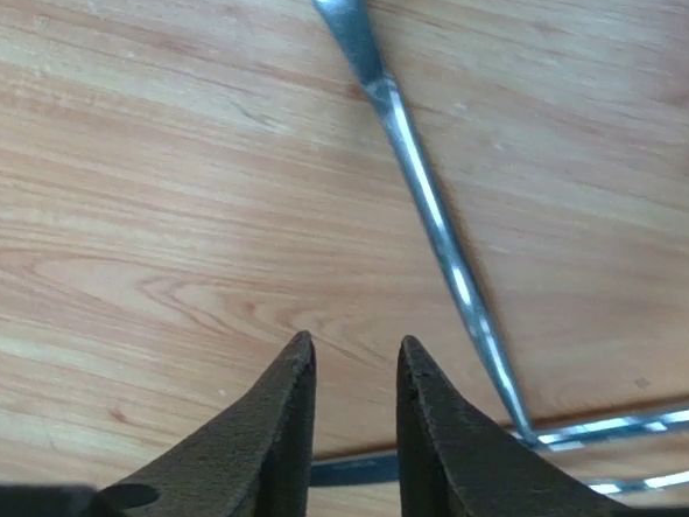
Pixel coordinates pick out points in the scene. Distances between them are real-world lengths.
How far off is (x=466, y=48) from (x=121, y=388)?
6.75 inches

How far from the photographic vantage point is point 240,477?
0.263 ft

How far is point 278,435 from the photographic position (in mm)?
93

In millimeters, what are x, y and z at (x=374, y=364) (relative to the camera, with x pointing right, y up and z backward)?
(9, -32, -233)

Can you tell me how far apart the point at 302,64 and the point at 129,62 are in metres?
0.036

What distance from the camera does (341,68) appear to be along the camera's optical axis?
0.504 ft

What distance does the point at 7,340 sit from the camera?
9.59 inches

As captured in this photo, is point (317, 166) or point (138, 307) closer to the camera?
point (317, 166)

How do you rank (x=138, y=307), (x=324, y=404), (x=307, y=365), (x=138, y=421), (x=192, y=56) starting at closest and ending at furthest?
(x=307, y=365), (x=192, y=56), (x=138, y=307), (x=324, y=404), (x=138, y=421)

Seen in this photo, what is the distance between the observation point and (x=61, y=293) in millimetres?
222

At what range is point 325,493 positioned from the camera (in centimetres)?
30.5

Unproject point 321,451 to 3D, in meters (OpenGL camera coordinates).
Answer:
(-0.008, -0.070, -0.277)

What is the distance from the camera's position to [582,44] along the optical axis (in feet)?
0.472

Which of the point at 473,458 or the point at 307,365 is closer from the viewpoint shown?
the point at 473,458

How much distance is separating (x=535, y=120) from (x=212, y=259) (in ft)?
0.303

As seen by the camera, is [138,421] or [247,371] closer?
[247,371]

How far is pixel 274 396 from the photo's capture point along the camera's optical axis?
0.109 m

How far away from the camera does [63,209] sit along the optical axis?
0.195m

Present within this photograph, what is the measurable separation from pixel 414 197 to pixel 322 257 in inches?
1.33

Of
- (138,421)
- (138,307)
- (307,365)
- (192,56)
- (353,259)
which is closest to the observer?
(307,365)

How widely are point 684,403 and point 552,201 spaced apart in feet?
0.321

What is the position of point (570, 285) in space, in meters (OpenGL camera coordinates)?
(0.059, -0.007, -0.196)

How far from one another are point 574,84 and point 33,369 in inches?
7.78
